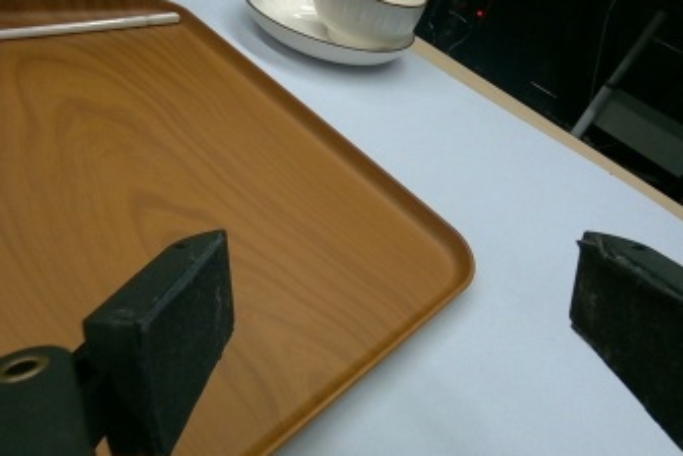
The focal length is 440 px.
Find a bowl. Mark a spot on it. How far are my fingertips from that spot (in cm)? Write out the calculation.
Where the fingertips would meet: pixel (400, 253), depth ≈ 11.2 cm
Bowl: pixel (370, 13), depth ≈ 39.6 cm
Forward = object depth - fingertip depth = 39.6 - 11.2 = 28.4 cm
Right of the fingertips ≈ -0.4 cm
Down from the fingertips ≈ -19.9 cm
Total distance = √(forward² + right² + down²) = √(28.4² + (-0.4)² + (-19.9)²) = 34.7 cm
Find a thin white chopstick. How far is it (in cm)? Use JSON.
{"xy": [167, 19], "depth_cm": 38.5}
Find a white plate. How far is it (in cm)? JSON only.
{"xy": [281, 7], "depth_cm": 48.5}
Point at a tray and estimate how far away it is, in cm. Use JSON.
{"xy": [125, 141], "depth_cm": 26.7}
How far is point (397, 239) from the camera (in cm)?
27.5
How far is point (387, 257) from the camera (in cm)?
26.1
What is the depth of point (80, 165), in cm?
24.3
